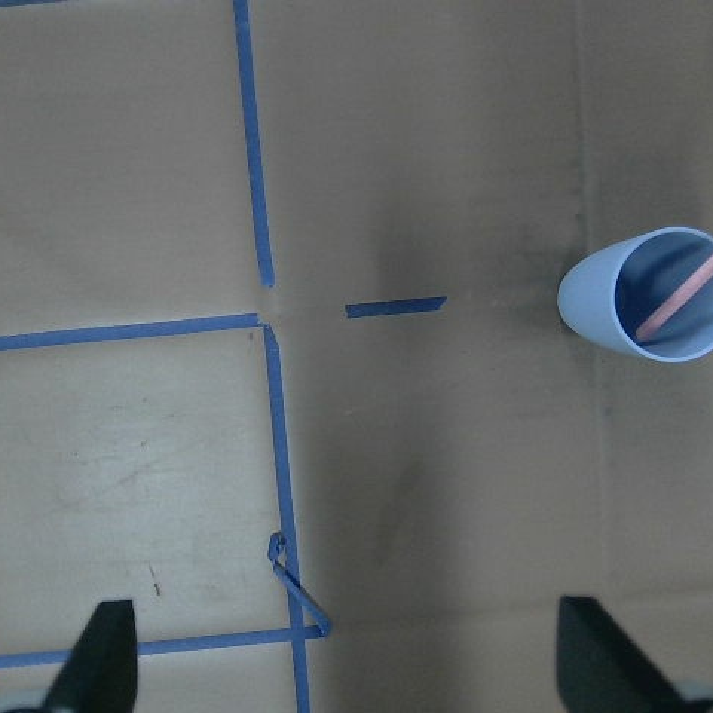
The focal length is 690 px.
The cup at (687,302) lies ahead of the gripper tips, along the gripper axis, by 284 millimeters.
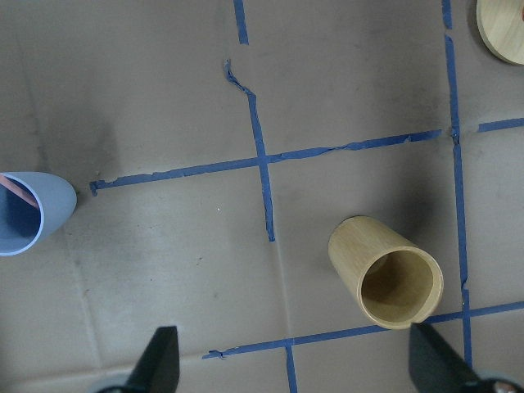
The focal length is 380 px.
The tan bamboo cylinder at (387,282) lies ahead of the gripper tips, along the gripper axis, by 271 millimeters.
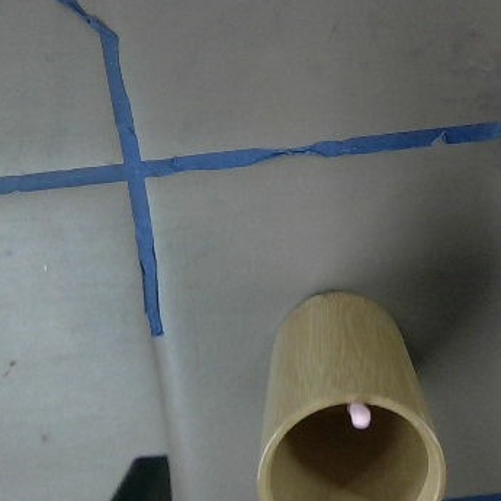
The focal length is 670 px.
The cylinder at (349,452) lies ahead of the gripper tips, along the gripper axis, by 206 millimeters.
